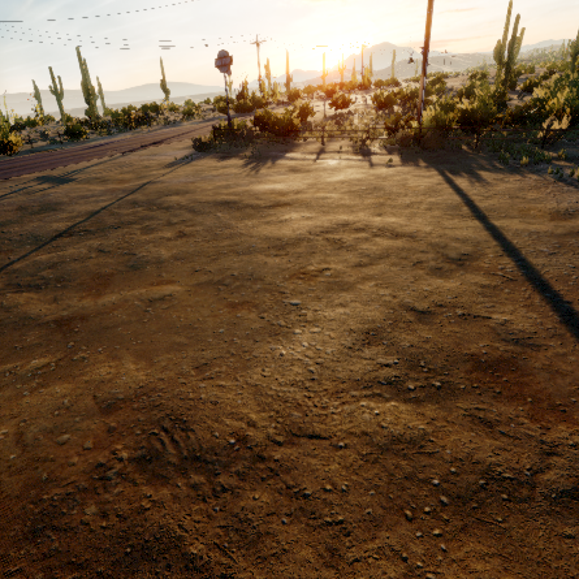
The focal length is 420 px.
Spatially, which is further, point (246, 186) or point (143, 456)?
point (246, 186)

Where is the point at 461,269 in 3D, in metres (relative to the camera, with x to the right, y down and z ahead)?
(3.04, -0.32, 7.77)

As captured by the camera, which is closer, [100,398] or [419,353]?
[100,398]

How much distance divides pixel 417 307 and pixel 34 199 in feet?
46.0

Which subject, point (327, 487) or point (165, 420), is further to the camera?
point (165, 420)

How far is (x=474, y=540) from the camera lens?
10.2 feet

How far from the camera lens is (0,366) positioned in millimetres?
5540

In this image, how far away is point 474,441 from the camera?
4015mm

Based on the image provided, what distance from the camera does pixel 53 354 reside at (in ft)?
18.9

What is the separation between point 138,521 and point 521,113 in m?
26.5

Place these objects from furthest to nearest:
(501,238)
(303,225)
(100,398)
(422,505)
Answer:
(303,225) → (501,238) → (100,398) → (422,505)

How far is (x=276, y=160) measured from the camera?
63.6ft

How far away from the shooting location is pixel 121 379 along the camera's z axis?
5.11 metres

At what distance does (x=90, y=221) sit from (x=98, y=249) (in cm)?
267

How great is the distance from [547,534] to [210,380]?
3560 mm

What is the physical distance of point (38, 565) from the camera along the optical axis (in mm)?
2959

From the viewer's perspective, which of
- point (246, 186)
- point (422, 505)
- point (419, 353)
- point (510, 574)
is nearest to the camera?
point (510, 574)

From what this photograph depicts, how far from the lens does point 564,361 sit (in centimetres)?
519

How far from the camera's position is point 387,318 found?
246 inches

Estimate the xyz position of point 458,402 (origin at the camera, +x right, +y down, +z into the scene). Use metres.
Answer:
(1.81, 1.24, 4.57)

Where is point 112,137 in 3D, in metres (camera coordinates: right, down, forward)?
(-15.47, -13.12, 36.25)

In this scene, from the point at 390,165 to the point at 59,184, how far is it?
44.2ft

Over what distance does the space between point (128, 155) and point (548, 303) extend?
2323 centimetres
